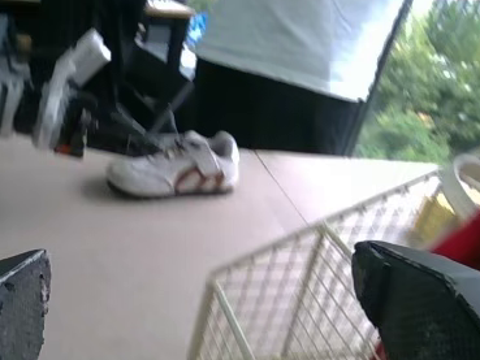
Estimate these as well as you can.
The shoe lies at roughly 572mm from the camera.
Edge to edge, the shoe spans 64mm.
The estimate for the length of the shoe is 152mm.
